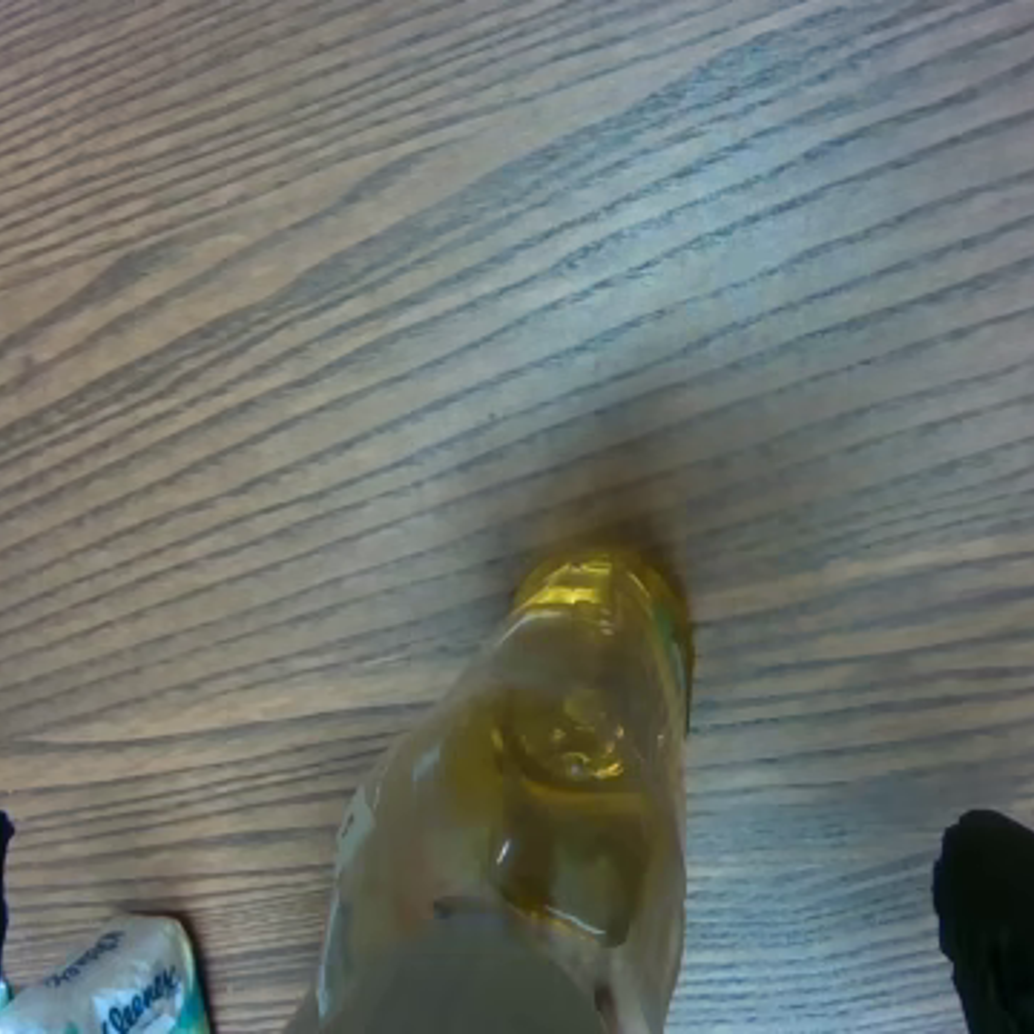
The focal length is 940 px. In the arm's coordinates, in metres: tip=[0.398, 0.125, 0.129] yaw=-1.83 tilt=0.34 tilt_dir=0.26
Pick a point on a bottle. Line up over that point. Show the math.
Bottle: at (561, 776)
Going straight down, the gripper lands at: (492, 853)
Error right in the picture ≈ 0.006 m
Error up in the picture ≈ 0.003 m
Picture right, in the arm's axes = (cos(yaw), sin(yaw)) = (cos(-1.83), sin(-1.83)) = (-0.256, -0.967)
Picture up, in the arm's axes = (-sin(yaw), cos(yaw)) = (0.967, -0.256)
Move = error right · picture right + error up · picture up = 0.006 · (-0.256, -0.967) + 0.003 · (0.967, -0.256) = (0.001, -0.007) m
New position = tip + move = (0.398, 0.125) + (0.001, -0.007) = (0.399, 0.118) m
Length of the move = √(0.001² + (-0.007)²) = 0.007 m
Already lined up (within 0.02 m)? 0.007 < 0.02, so yes
